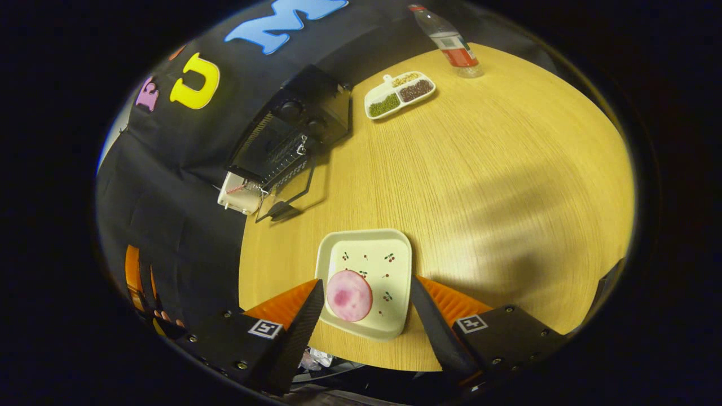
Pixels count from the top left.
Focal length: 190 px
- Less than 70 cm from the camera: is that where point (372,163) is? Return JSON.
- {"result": true}
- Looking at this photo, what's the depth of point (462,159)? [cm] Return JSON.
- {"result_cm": 17.8}
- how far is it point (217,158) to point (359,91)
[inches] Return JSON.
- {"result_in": 30.9}
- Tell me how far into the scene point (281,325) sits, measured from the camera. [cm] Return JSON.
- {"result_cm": 6.1}
